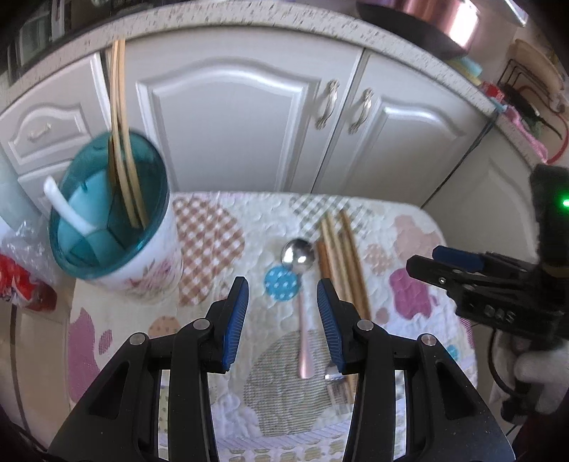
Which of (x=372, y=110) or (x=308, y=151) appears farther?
(x=308, y=151)

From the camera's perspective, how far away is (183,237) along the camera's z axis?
252mm

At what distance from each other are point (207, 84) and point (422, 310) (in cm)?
47.9

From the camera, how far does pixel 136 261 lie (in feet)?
0.40

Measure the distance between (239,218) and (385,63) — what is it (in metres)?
0.36

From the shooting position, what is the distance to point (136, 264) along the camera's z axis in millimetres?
124

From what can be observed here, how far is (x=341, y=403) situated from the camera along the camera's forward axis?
0.17 meters

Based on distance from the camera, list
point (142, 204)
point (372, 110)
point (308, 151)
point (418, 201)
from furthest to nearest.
point (418, 201), point (308, 151), point (372, 110), point (142, 204)

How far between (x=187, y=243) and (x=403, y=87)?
1.498 ft

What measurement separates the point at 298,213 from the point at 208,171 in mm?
273

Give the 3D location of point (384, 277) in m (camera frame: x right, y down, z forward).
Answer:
(0.138, 0.060, 0.267)

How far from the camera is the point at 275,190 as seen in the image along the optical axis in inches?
21.51

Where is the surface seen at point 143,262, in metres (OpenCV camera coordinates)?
(-0.096, 0.021, 0.130)

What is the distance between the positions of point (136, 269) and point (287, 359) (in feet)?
0.54

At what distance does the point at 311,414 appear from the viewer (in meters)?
0.17

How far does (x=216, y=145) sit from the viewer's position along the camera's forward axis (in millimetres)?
406

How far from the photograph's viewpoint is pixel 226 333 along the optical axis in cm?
7.5

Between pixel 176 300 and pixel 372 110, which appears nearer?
pixel 176 300

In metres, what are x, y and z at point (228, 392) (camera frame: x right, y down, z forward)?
(-0.052, 0.157, 0.168)

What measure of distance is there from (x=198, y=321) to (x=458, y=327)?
363 mm

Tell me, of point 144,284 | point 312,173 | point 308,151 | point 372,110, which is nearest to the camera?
point 144,284

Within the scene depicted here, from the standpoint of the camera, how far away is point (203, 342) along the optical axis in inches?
2.77

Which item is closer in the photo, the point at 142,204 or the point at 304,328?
the point at 142,204
